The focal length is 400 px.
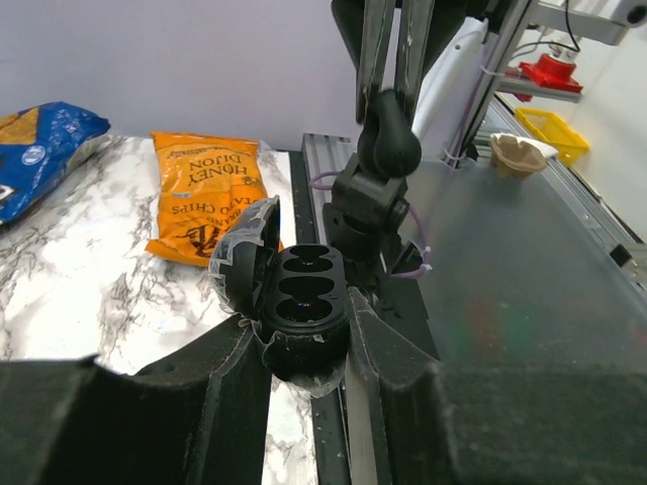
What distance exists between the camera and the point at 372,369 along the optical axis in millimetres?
76

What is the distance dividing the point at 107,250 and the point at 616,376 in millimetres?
531

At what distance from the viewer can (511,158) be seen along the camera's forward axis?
0.80 metres

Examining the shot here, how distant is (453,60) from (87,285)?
47.5 cm

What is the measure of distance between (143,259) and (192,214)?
0.08 metres

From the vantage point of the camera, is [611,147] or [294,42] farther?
[611,147]

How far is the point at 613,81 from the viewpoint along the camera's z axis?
2.03 metres

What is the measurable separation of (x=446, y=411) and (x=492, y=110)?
1.16m

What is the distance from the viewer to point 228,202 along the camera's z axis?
533 mm

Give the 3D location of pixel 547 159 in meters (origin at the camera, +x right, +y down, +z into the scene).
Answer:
(0.461, -0.184, 0.818)

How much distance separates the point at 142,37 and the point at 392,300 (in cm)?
53.8

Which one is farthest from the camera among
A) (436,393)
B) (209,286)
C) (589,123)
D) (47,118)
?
(589,123)

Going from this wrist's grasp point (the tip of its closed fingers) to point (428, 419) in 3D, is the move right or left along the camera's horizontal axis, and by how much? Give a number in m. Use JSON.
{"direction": "right", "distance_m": 0.016}

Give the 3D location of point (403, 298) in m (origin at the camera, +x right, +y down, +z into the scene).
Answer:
(0.100, 0.066, 0.513)

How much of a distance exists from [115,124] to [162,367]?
2.402ft

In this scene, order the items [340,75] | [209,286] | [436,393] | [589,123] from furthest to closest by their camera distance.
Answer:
[589,123] > [340,75] > [209,286] > [436,393]

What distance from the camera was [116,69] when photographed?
622 millimetres

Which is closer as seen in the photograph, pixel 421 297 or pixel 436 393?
pixel 436 393

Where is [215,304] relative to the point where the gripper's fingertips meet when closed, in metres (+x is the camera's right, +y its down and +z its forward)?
(-0.121, 0.047, 0.305)

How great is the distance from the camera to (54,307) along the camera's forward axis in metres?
0.41

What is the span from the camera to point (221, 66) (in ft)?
2.09

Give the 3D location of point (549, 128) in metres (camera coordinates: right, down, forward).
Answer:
(1.414, -0.751, 2.485)

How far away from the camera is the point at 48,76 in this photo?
61.8 cm

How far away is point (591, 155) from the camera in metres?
2.18

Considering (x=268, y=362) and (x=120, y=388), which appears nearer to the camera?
(x=120, y=388)

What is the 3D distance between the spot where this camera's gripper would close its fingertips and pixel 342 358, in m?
0.05

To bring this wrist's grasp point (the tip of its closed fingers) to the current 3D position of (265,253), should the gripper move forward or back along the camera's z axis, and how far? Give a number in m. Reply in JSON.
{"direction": "back", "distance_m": 0.042}
